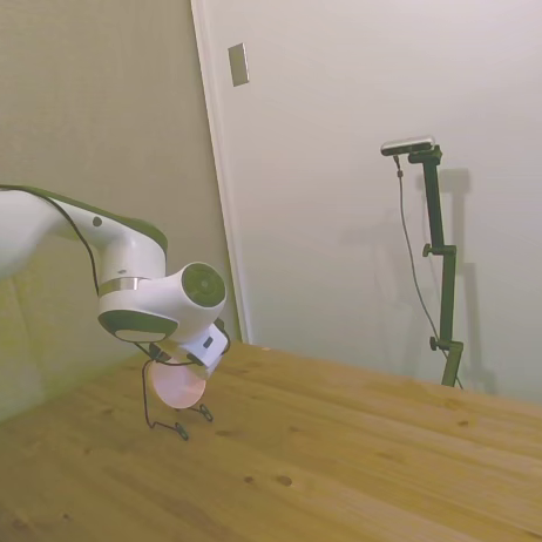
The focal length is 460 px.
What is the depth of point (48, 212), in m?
0.548
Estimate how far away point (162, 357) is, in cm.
88.1
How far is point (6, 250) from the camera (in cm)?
47.8
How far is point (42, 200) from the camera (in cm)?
55.0
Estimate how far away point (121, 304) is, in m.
0.620
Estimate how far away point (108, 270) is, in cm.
64.9
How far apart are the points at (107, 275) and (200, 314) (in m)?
0.142
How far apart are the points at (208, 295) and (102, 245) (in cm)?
17.5
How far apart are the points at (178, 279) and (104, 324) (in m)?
0.120
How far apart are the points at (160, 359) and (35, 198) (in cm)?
43.8
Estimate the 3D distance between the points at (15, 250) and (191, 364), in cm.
39.8
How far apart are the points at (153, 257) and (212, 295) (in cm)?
10.8
